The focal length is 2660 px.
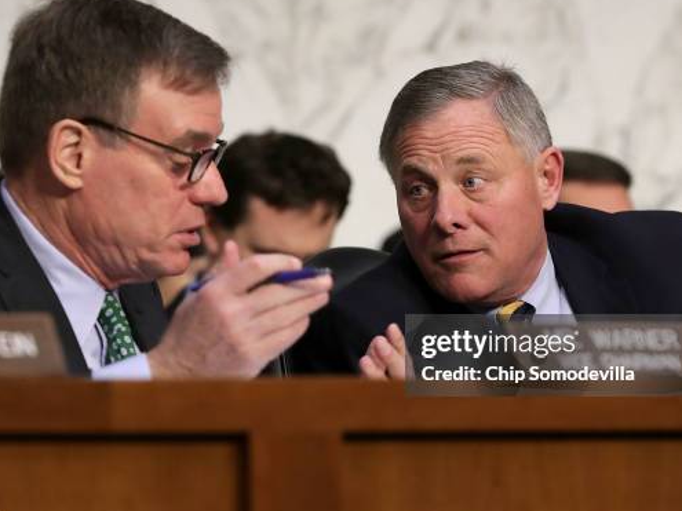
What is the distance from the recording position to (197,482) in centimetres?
254

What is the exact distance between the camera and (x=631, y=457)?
2641 millimetres

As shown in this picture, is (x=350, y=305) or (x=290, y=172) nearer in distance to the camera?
(x=350, y=305)

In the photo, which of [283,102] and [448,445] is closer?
[448,445]

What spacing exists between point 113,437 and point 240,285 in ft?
2.62

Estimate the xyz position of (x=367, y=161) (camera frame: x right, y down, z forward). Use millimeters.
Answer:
(80, -287, 8149)

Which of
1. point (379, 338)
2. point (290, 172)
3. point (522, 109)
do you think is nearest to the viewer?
point (379, 338)

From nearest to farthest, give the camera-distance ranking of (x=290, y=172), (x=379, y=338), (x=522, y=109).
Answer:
(x=379, y=338) → (x=522, y=109) → (x=290, y=172)

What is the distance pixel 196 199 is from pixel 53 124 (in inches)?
9.5

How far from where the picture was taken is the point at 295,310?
3.35 m

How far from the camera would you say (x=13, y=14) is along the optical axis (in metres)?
7.85

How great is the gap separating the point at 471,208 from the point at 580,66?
4025mm

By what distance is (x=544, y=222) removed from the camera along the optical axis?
15.9ft

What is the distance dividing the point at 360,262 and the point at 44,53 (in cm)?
87

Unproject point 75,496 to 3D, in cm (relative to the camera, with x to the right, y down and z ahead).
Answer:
(-25, 23, 251)

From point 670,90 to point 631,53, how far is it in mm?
165

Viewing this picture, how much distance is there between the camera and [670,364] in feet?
8.86

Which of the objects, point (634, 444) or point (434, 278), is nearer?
point (634, 444)

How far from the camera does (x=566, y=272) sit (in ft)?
14.7

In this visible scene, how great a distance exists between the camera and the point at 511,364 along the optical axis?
8.91 feet

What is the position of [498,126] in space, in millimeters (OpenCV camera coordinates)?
(255, -210, 4311)

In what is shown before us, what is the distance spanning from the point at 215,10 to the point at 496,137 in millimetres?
3747

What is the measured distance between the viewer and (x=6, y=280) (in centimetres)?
381
